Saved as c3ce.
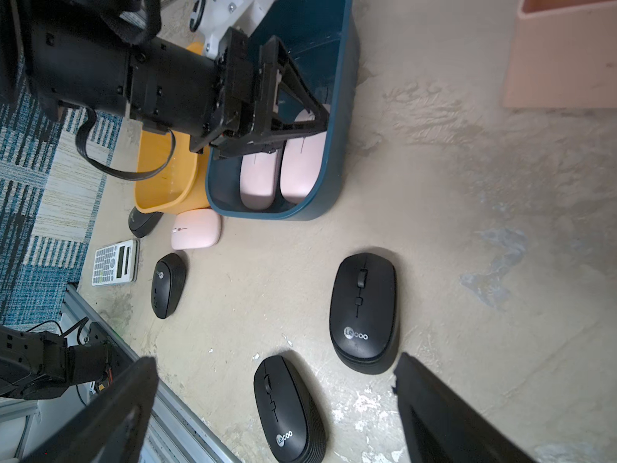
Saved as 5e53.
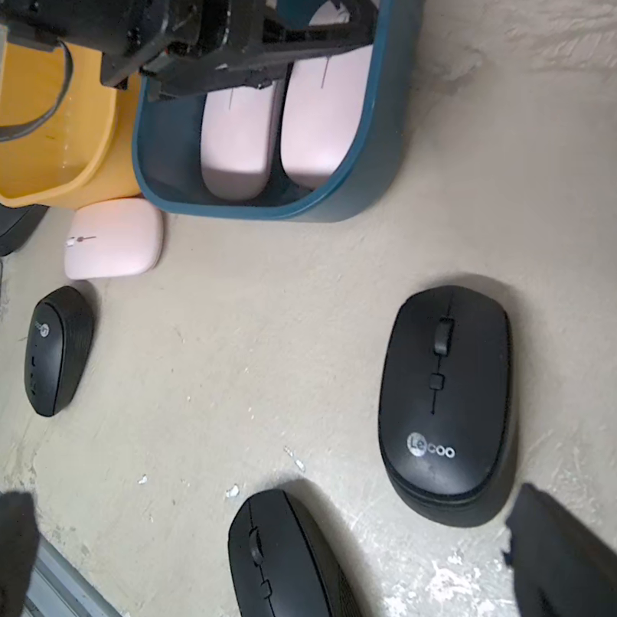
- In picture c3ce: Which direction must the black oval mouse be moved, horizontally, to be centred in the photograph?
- right
